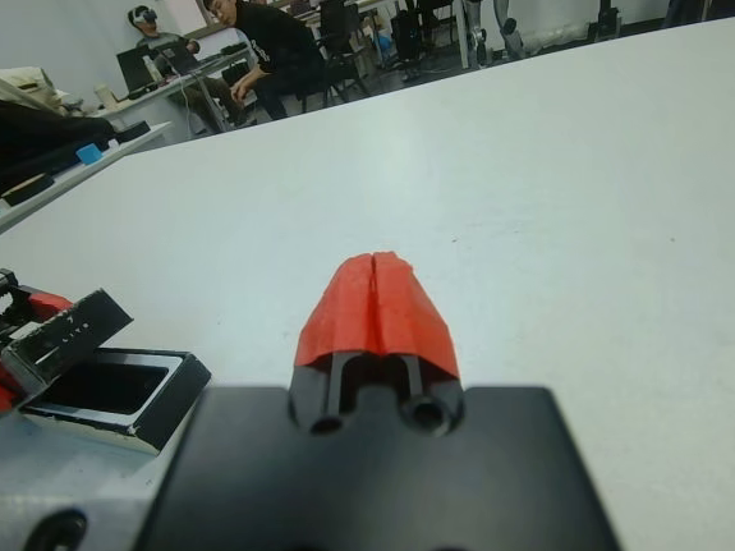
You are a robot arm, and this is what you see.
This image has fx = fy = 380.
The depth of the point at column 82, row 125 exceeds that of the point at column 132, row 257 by sixty-three centimetres.
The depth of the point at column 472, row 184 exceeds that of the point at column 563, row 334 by fourteen centimetres.
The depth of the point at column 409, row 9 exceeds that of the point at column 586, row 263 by two hundred ninety-one centimetres.
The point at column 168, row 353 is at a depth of twenty-one centimetres.
